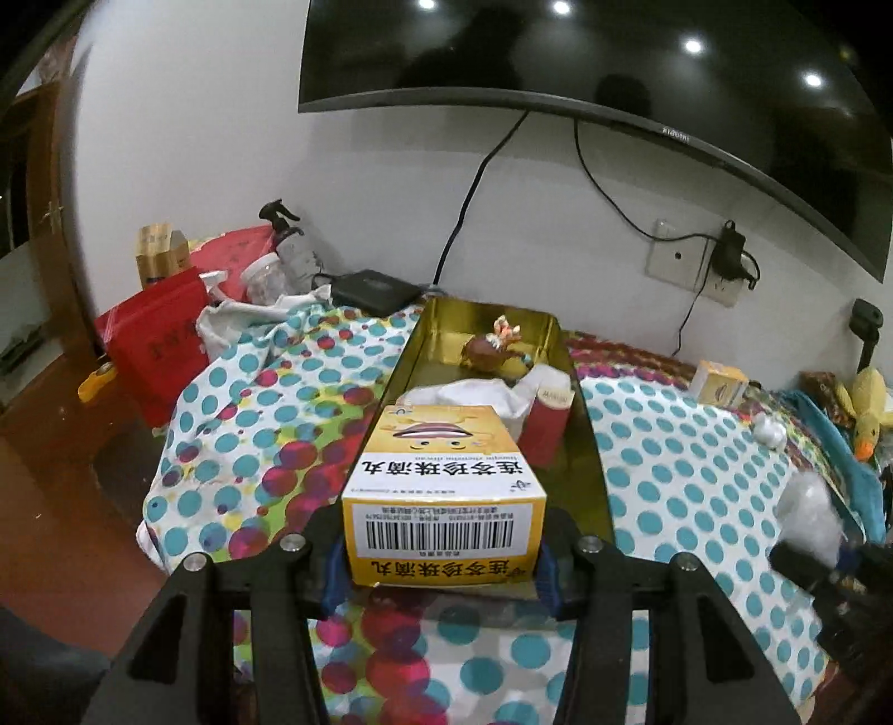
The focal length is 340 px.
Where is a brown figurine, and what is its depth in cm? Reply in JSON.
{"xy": [488, 351], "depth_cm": 35.1}
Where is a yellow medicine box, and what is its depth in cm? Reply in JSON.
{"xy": [445, 504], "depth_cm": 7.8}
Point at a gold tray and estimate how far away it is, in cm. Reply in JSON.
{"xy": [447, 323], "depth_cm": 42.7}
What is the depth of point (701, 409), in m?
0.357
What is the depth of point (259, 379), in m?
0.333
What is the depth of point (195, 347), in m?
0.362
